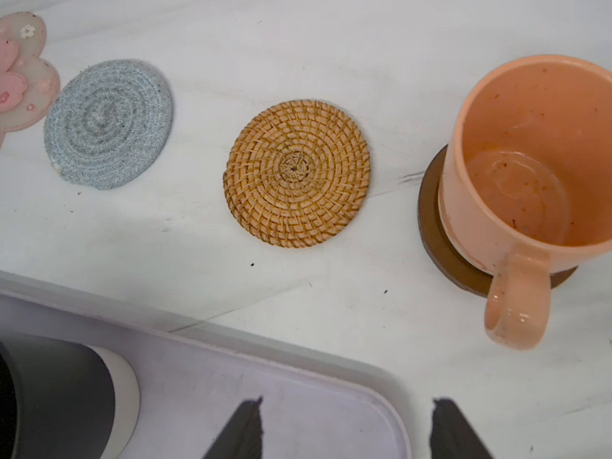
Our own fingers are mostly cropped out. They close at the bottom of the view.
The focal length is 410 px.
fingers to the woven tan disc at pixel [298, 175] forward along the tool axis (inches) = 8.3
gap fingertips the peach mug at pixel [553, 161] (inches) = 8.5
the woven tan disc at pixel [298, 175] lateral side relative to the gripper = left
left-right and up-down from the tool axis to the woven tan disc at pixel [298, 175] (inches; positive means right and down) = -1.4, 1.3
